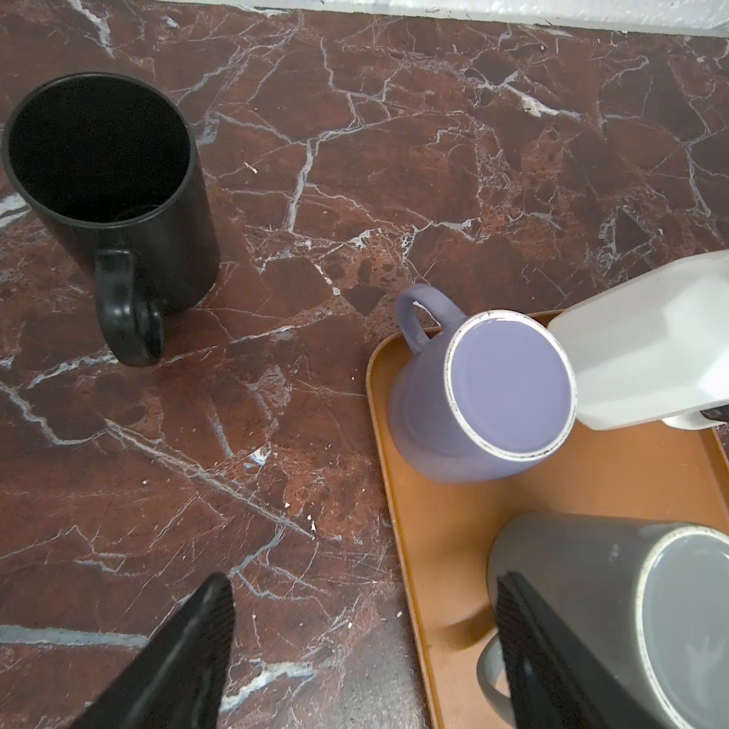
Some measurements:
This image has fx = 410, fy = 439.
### To push the grey mug at 667,618 toward the gripper, which side of it should your hand go on, right or left, as seen from the camera?
Right.

### If the white faceted mug at 667,358 were packed so it is in the same image column as the black mug at 114,188, would that mean pushing it right?
No.

### Is `depth(the black mug at 114,188) - depth(the grey mug at 667,618)` negative or positive?
Positive.

### If you stood in front of the camera, facing it, which way, right or left, would you turn your head to look straight at the white faceted mug at 667,358?
Left.

### If the camera image were flipped horizontally, on which side of the grey mug at 667,618 would the black mug at 114,188 appear, left or right?
Right.

### Pulled directly away from the camera, would the grey mug at 667,618 lead the way ahead of the black mug at 114,188?
No.

